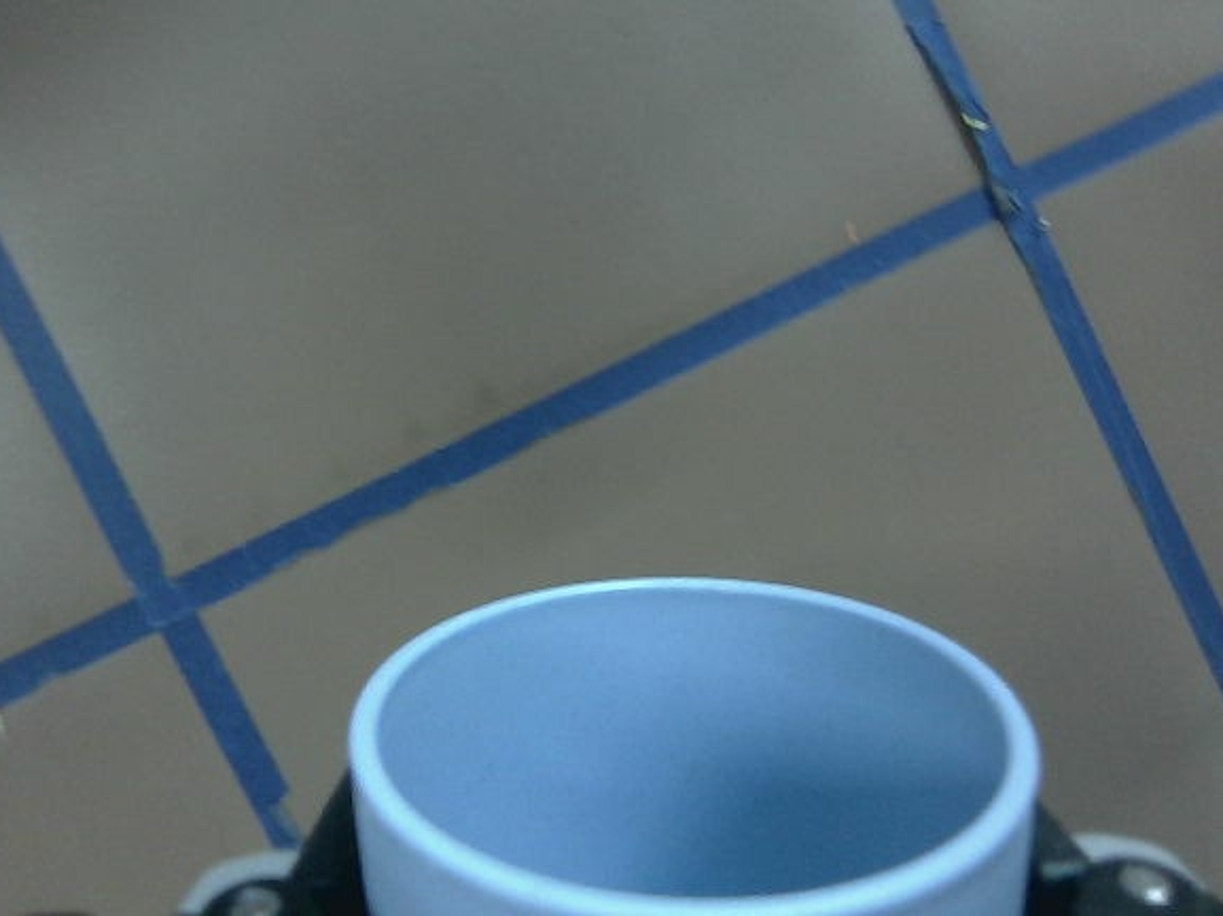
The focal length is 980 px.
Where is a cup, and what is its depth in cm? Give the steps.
Position in the image: (658, 745)
Edges: (350, 746), (1037, 746)
Apparent span = 1037 - 350 = 687 px
Real span ≈ 9.9 cm
Distance from the camera = focal length * real span / apparent span = 980 * 9.9 / 687 = 14.1 cm
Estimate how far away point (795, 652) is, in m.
0.15
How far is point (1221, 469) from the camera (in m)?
0.26
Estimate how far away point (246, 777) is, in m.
0.24
